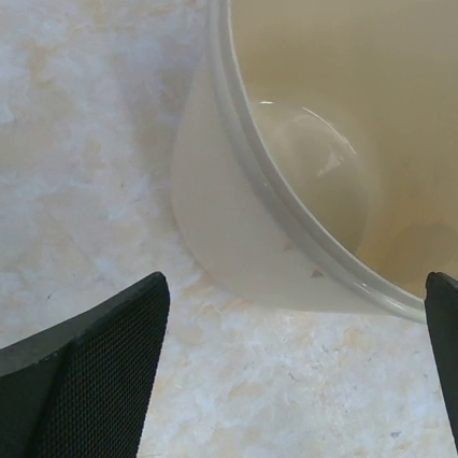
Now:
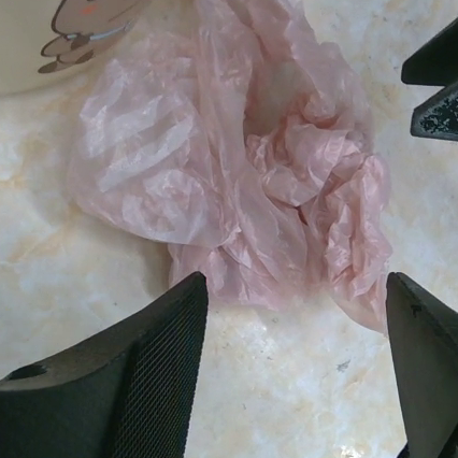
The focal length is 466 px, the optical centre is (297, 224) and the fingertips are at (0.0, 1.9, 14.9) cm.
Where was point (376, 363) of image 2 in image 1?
[420, 441]
